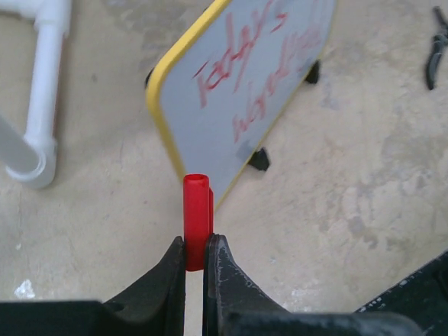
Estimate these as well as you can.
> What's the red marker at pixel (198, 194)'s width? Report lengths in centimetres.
Around 1.2 centimetres, I'd say.
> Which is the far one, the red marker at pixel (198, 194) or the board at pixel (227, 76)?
That would be the board.
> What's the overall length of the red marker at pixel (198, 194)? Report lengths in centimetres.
I'd put the red marker at pixel (198, 194) at 3.9 centimetres.
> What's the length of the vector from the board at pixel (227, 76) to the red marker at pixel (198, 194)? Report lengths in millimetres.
Approximately 122 millimetres.
